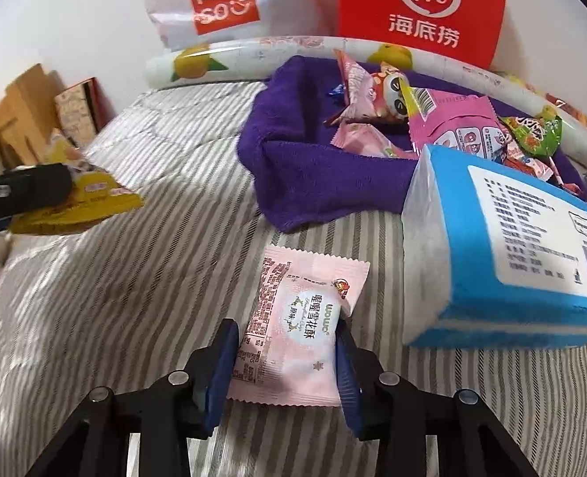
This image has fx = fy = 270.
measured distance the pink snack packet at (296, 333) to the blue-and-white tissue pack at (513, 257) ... 9 centimeters
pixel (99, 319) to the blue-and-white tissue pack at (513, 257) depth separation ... 5 centimeters
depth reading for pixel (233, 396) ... 10 centimeters
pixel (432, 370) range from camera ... 11 centimeters
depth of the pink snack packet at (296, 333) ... 10 centimeters
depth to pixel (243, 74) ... 30 centimeters
